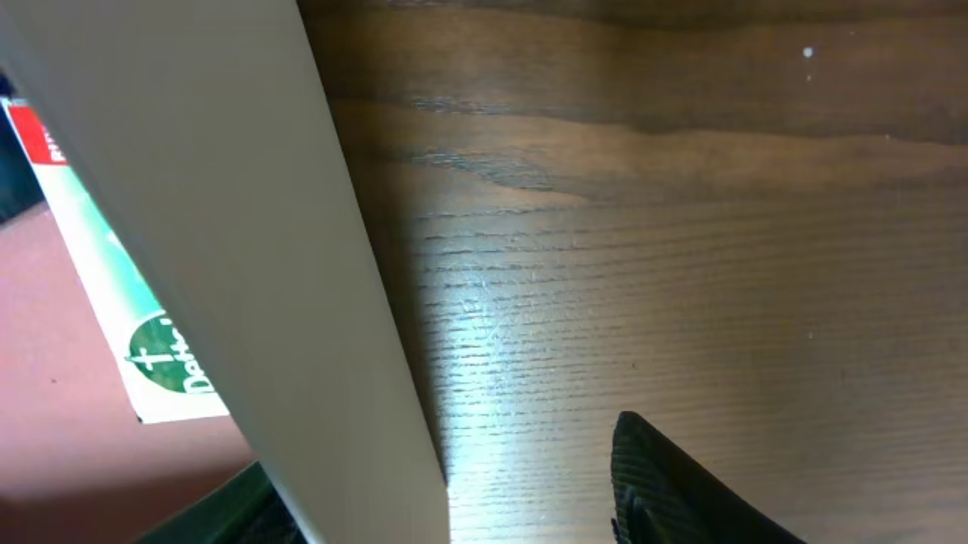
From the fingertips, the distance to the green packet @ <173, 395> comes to 0.120 m.
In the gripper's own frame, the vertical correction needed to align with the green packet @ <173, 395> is 0.033 m down.
